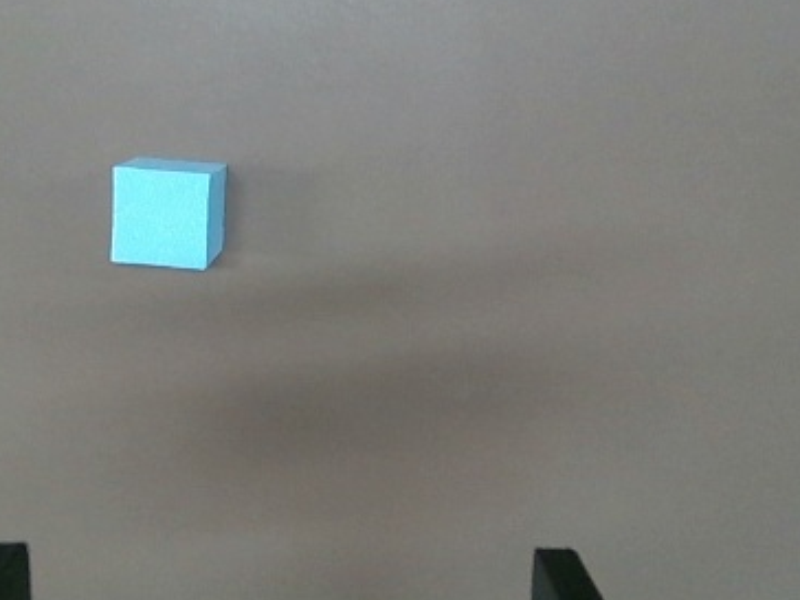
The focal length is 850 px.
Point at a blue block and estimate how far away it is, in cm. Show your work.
Pixel: (168, 201)
Opposite edges: (113, 211), (223, 216)
Size in pixels = sqrt((223 - 113)**2 + (216 - 211)**2) = 110 px
Real size ~ 6.8 cm
Distance = focal length * real size / size in pixels = 850 * 6.8 / 110 = 52.5 cm
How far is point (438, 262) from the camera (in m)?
0.58
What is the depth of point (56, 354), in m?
0.59
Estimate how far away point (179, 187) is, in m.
0.51
